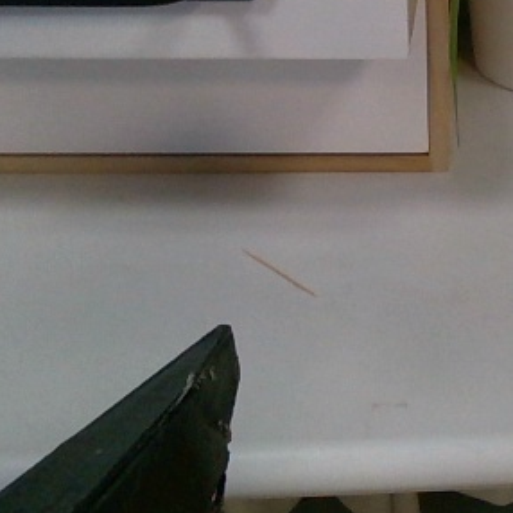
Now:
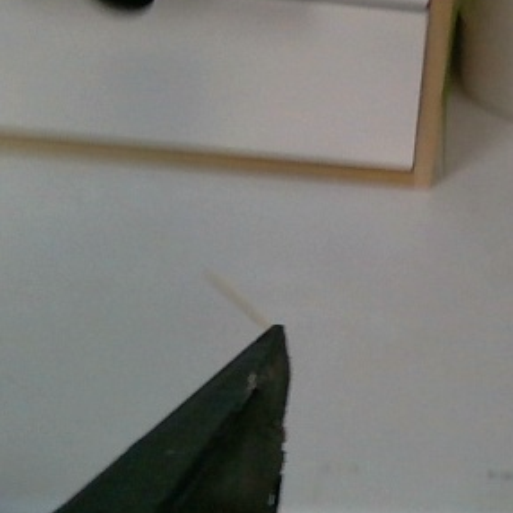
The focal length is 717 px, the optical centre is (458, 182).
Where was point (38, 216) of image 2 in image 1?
[84, 217]
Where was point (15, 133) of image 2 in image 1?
[56, 146]
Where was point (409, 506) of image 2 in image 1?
[458, 433]
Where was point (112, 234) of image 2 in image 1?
[153, 226]
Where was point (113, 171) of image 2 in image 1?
[150, 173]
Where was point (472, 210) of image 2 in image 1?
[496, 176]
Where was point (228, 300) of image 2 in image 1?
[268, 272]
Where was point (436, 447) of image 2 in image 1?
[480, 381]
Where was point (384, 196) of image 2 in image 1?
[410, 171]
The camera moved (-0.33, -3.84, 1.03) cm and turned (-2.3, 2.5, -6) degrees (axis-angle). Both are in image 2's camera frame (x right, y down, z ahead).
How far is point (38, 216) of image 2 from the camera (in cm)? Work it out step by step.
In image 1: (84, 217)
Lens distortion: small
Corrected for the turn = (84, 217) rotated by (2.3, -2.5, 6) degrees = (43, 147)
Disparity in y = 147 - 216 = -69 px
Pixels from centre = 147 - 182 = -35 px
Depth = (focal length · move down - pixels from centre · move ahead) / disparity = (717 · (-3.84) - (-35) · 1.03) / (-69) = (-2753.28 - (-36.05)) / (-69) = -2717.23 / (-69) = 39.4 cm
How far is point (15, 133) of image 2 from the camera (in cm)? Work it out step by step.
In image 1: (56, 146)
Lens distortion: too large to triangulate
Depth by eye ≈ 42.1 cm
